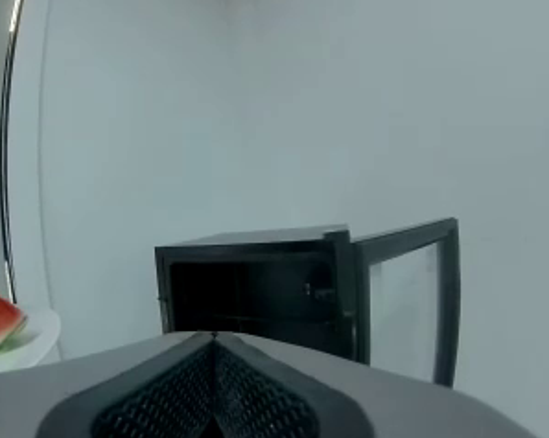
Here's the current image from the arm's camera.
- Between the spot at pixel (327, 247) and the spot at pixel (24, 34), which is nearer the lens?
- It's the spot at pixel (327, 247).
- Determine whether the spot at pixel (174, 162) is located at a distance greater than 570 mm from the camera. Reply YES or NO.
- YES.
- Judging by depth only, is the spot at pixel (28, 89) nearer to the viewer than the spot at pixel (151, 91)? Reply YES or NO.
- YES.
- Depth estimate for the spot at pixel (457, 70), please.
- 836 mm from the camera.
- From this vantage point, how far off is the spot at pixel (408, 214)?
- It's roughly 1005 mm from the lens.
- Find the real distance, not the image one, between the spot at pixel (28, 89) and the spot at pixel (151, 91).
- That's roughly 481 mm.
